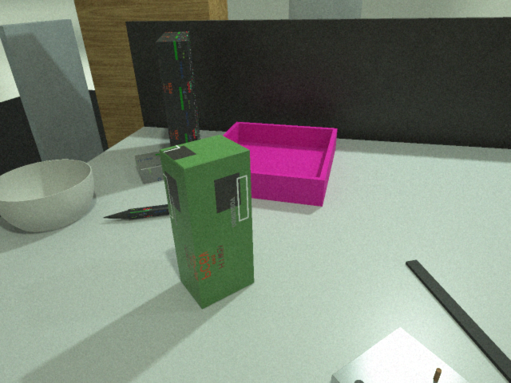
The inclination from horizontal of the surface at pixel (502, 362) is 1 deg.
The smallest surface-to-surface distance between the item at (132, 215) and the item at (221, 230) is 13.3 cm.
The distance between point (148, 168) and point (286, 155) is 26.5 cm.
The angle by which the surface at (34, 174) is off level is 84 deg.
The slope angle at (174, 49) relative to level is 90 deg.
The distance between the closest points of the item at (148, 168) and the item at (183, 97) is 1.4 cm.
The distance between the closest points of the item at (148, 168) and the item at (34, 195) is 7.9 cm.
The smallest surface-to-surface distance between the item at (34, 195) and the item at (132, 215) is 3.3 cm.
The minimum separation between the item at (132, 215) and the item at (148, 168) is 10.2 cm.
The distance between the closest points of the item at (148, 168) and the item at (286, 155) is 6.2 cm.
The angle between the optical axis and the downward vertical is 61 deg.
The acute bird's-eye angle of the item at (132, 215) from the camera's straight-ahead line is 79 deg.
